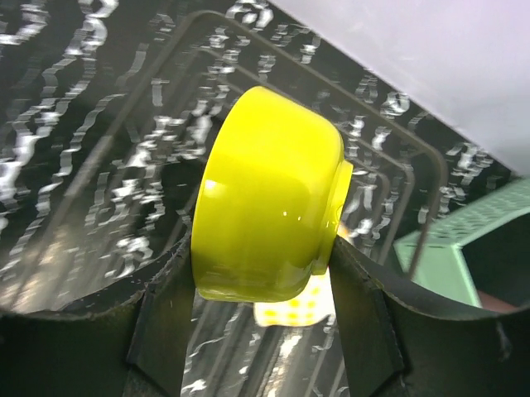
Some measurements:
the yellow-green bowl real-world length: 3 inches.
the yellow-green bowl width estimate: 2 inches.
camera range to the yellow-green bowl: 5 inches.
